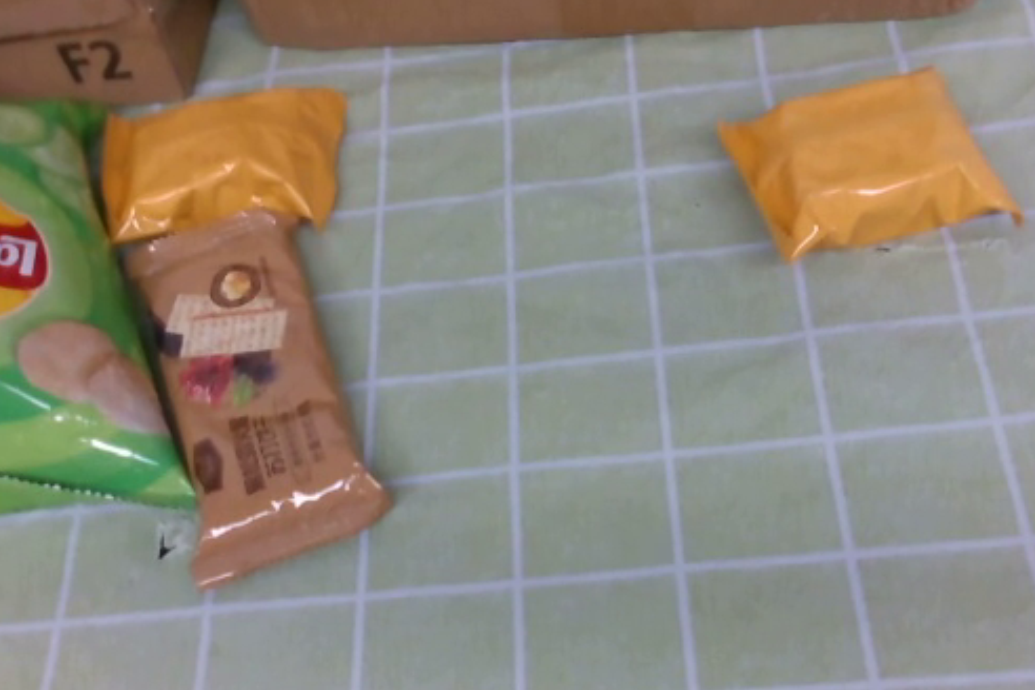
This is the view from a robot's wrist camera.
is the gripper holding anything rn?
No gripper is visible in the frame, and nothing is seen being held.
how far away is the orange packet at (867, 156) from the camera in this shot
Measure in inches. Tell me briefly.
Approximately 16.3 in.
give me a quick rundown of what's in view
A pale green cloth with a white grid covers the surface. On the left are a green chip bag, a brown printed bar wrapper and a shiny orange packet, with another orange packet off to the right. Parts of cardboard boxes show along the top edge, one marked F2.
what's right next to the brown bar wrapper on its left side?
the green chip bag
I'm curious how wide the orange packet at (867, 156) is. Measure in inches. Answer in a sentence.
My estimate is 2.9 in.
